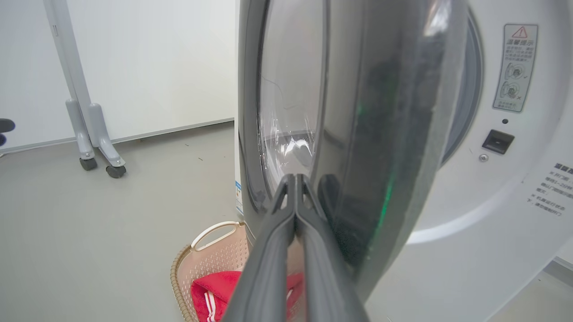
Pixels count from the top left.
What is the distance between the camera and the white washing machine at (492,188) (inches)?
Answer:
8 inches.
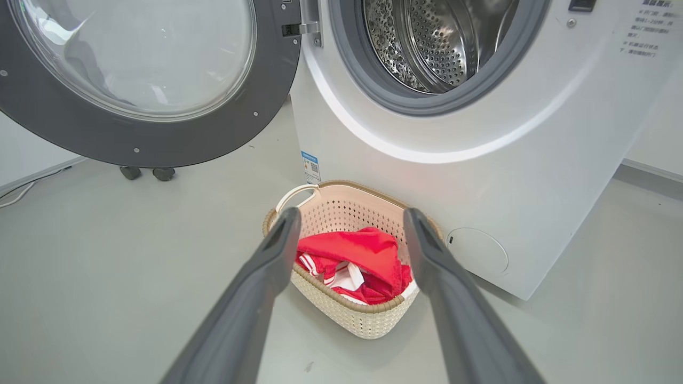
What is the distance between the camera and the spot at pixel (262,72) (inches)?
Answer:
17 inches.
